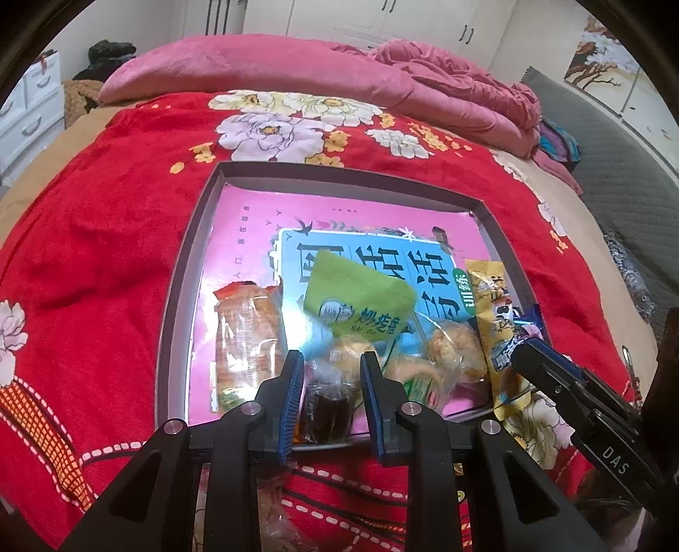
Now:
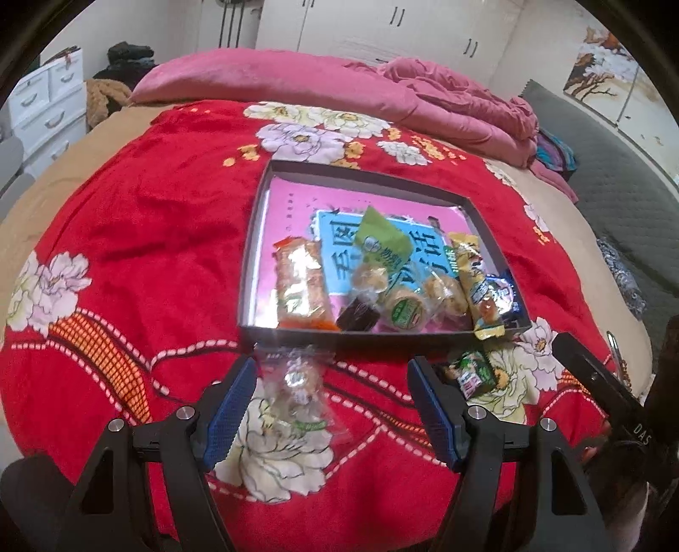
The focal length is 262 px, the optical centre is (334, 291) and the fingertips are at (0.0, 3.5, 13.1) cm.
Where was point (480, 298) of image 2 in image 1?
[506, 363]
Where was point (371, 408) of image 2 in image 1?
[348, 517]
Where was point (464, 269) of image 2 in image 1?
[486, 317]
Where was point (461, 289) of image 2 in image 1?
[479, 344]
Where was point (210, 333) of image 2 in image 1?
[133, 429]
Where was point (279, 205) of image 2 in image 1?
[228, 225]
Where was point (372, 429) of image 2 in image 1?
[349, 540]
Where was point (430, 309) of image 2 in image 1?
[444, 380]
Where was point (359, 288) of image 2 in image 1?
[327, 371]
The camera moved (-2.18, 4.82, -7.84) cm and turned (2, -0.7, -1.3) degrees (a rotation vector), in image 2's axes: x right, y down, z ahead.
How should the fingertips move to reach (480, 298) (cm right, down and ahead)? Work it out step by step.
Match in image 1: (506, 363)
Lens distortion: too large to triangulate
Depth ≈ 21.7 cm
Right of the camera ≈ 13.6 cm
Down from the camera ≈ 0.7 cm
Offset = (right, down, depth) - fingertips = (13.6, 0.7, 21.7) - (0.0, 3.5, 13.1) = (13.6, -2.8, 8.6) cm
Between the fingers? no
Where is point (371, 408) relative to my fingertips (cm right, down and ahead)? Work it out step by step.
Match in image 1: (348, 517)
Lens distortion: too large to triangulate
Depth ≈ 18.6 cm
Right of the camera ≈ 2.8 cm
Down from the camera ≈ 9.0 cm
Offset = (right, down, depth) - fingertips = (2.8, 9.0, 18.6) - (0.0, 3.5, 13.1) = (2.8, 5.5, 5.5) cm
Between the fingers? no
